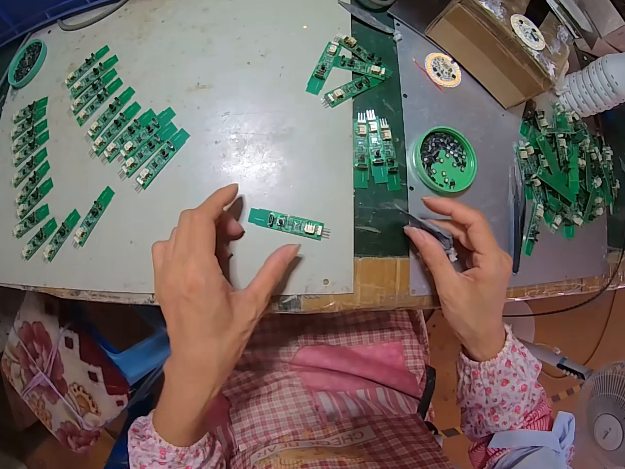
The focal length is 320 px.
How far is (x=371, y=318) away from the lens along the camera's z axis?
1.518ft

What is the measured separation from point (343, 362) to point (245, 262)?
22.2cm

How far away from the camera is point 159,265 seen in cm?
22.7

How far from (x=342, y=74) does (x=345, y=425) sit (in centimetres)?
36.2

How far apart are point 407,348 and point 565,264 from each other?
266 mm

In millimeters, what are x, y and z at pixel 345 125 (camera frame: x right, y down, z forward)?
(29, -99, 277)

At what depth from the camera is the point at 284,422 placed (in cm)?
33.4

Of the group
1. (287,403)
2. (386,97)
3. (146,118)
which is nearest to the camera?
(146,118)

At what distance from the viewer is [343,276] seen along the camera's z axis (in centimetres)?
27.4

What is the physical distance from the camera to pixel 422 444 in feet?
0.79

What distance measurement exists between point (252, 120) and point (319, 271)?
147mm

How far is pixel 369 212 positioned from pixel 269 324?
0.24m

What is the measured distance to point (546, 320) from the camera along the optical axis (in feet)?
4.30

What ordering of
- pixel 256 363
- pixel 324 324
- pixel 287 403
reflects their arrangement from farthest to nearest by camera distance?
pixel 324 324 > pixel 256 363 > pixel 287 403

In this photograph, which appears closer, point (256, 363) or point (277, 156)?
point (277, 156)

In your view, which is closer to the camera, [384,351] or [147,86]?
[147,86]

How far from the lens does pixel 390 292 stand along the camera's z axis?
281 millimetres

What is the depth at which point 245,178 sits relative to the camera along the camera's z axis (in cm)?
26.7

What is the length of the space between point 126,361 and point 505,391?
687mm

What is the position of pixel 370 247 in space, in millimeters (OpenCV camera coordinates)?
(52, 12, 283)

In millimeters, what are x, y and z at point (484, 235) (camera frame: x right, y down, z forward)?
(132, 0, 220)

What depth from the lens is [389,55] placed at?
0.961ft

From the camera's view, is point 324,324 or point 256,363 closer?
point 256,363
